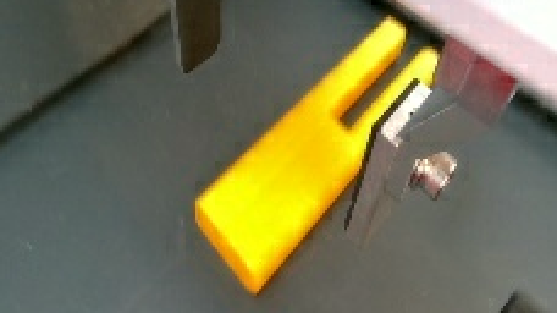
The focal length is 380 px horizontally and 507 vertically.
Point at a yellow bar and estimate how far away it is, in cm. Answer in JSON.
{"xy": [267, 201], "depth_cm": 16.8}
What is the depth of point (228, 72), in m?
0.22
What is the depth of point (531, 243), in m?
0.18
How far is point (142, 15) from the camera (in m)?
0.22
